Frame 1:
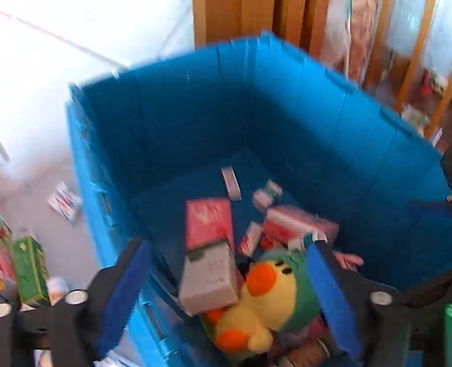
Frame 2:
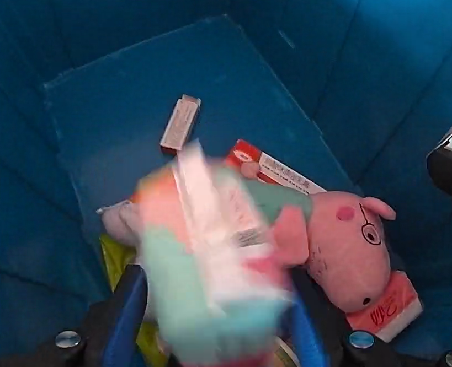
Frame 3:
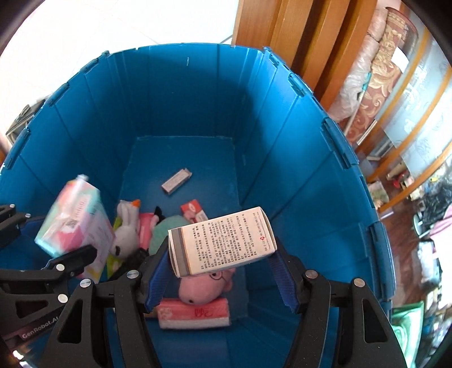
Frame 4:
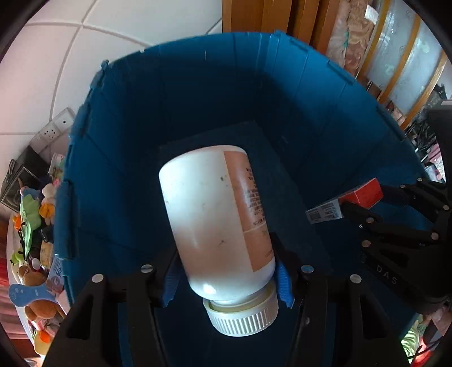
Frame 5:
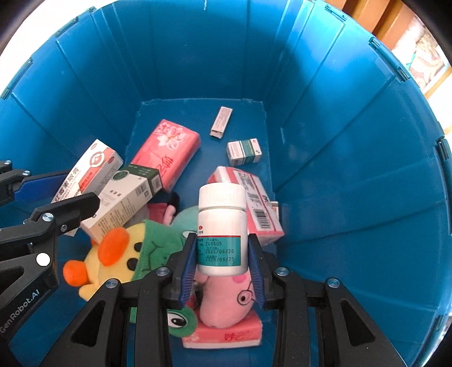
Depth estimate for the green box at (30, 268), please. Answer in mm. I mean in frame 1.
~436 millimetres
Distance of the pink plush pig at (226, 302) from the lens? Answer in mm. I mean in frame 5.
~182 millimetres
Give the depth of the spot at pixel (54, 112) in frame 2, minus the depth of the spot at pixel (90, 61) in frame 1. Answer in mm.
-157 millimetres
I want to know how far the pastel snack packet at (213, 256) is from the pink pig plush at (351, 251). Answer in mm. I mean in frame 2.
~210 millimetres
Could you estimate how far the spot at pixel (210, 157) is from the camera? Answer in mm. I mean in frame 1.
~659 millimetres
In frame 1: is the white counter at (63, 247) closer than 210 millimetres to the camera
nope
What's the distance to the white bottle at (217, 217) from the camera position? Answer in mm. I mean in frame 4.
~80 millimetres
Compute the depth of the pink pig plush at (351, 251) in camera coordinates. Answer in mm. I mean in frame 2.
~263 millimetres
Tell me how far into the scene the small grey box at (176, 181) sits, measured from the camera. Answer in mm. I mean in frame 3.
~415 millimetres
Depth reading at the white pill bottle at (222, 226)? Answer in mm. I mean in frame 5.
~99 millimetres
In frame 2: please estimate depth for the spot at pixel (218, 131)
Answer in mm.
~418 millimetres
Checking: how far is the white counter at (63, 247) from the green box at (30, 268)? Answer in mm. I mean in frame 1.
~98 millimetres
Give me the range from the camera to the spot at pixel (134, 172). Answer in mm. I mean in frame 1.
~559 millimetres
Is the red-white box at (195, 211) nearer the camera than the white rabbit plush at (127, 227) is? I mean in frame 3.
nope
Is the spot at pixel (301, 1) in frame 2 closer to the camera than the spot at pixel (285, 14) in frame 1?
yep
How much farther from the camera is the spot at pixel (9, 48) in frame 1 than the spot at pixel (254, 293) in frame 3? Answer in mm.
118 millimetres
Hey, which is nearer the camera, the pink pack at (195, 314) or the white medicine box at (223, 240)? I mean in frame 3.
the white medicine box
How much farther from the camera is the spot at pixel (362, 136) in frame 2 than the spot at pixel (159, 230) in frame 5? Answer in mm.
194 millimetres
